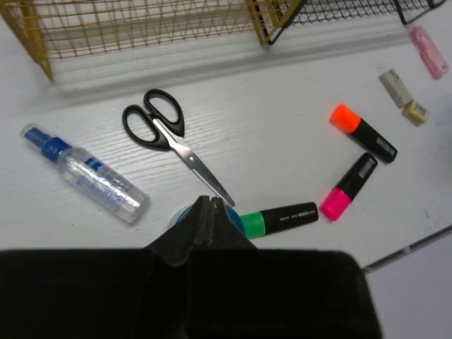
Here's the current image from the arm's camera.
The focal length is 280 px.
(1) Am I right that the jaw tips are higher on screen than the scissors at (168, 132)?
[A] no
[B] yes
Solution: A
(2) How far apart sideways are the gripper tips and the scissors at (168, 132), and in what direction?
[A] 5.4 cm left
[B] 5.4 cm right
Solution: A
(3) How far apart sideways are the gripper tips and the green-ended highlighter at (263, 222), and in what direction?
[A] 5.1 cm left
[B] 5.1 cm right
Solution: B
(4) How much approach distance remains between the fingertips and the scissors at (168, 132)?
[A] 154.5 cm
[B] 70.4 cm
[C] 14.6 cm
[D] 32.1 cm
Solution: C
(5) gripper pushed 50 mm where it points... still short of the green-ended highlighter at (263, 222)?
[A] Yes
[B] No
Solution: A
